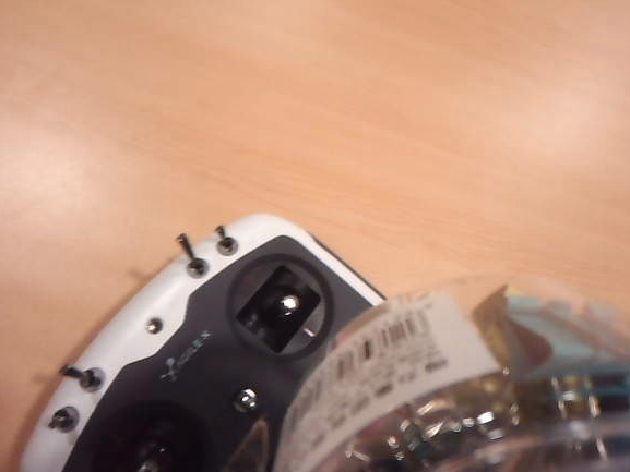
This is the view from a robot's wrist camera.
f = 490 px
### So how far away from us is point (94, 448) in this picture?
Depth: 19.8 cm.

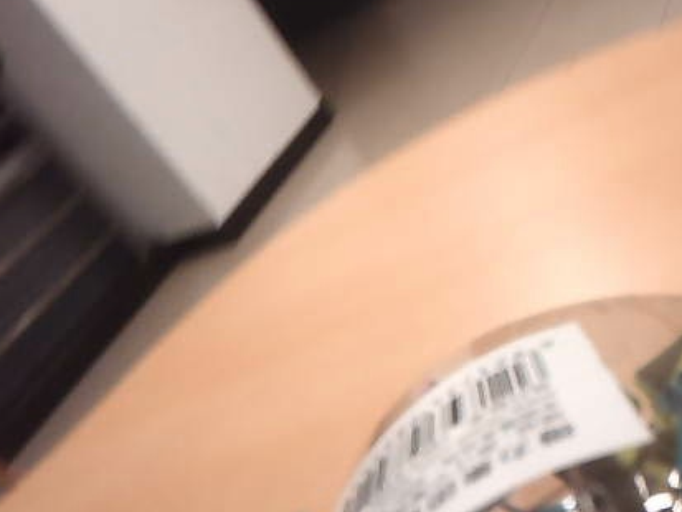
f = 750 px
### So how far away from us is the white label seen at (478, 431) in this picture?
Depth: 8.3 cm.

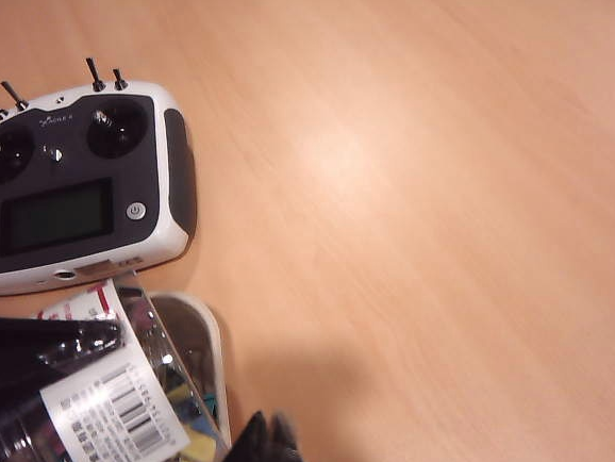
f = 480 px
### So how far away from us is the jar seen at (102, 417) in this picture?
Depth: 18.2 cm.

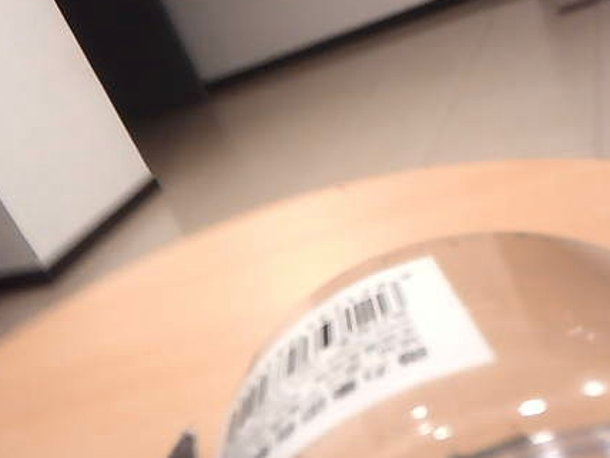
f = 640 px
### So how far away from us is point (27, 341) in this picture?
Depth: 60.5 cm.

